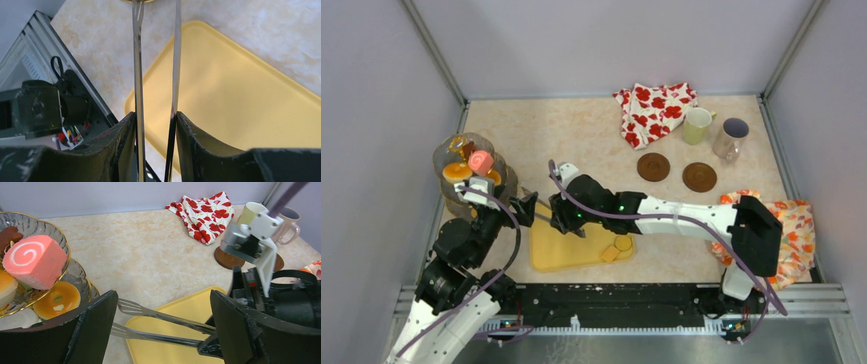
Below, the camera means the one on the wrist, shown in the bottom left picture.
Compared with the fingertips, the orange tart at [57, 299] sits off to the side by 18.1 centimetres left.
To reach the roll at [33, 261], the hand has to go left.
